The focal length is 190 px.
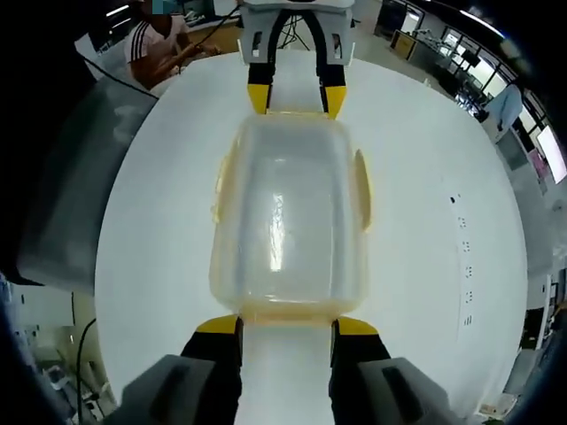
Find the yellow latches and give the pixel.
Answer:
[363, 199]

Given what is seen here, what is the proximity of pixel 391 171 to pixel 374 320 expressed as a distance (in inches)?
7.90

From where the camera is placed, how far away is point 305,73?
1.006 feet

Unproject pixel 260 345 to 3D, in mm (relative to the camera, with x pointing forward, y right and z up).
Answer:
(164, -26, -123)

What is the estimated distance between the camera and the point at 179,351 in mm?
155

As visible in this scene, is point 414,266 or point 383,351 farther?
point 414,266

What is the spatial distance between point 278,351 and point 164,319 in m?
0.14

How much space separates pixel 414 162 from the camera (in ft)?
0.78

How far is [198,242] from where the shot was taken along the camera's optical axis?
0.19 m

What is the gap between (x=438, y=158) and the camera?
0.25m

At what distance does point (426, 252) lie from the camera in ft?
0.64

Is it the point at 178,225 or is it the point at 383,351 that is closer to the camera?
the point at 383,351

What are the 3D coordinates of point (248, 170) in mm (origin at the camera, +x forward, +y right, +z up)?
(191, -39, 60)

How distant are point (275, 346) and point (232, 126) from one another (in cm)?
29.7

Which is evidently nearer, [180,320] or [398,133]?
[180,320]

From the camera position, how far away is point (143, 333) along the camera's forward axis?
6.16 inches

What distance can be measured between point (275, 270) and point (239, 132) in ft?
0.67

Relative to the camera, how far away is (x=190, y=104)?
10.63 inches
